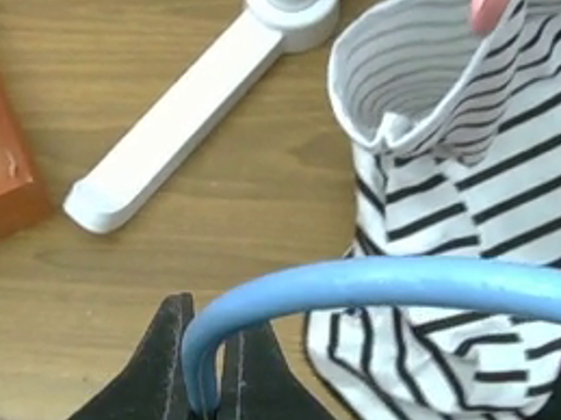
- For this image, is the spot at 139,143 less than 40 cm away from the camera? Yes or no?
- No.
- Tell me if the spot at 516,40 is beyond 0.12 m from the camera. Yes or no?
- Yes.
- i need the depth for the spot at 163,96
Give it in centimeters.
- About 51.2 cm.
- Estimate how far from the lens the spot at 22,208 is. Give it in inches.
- About 18.2 in.
